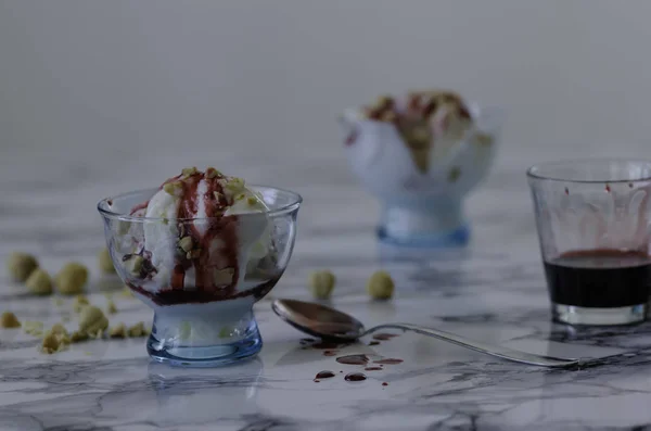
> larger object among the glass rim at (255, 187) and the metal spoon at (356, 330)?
The metal spoon.
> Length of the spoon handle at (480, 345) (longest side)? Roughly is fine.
About 10cm.
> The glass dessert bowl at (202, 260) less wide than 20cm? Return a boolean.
True
